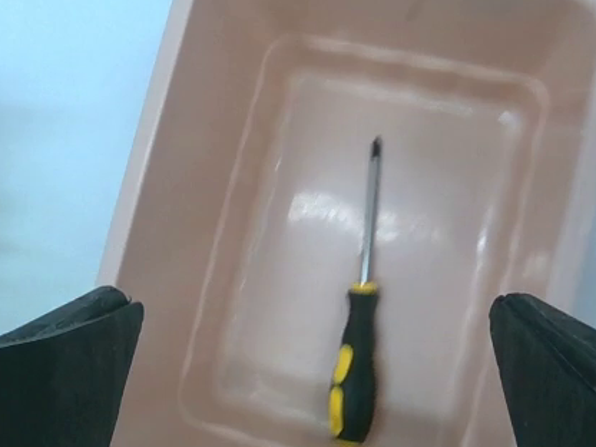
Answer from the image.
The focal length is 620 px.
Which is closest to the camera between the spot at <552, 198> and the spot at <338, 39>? The spot at <552, 198>, by the look of it.
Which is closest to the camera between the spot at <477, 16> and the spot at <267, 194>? The spot at <477, 16>, by the look of it.
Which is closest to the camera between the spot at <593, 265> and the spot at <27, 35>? The spot at <593, 265>, by the look of it.
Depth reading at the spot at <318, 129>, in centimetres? Roughly 42.3 centimeters from the viewpoint.
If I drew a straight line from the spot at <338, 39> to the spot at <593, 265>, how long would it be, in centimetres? Best guess: 21.6 centimeters.
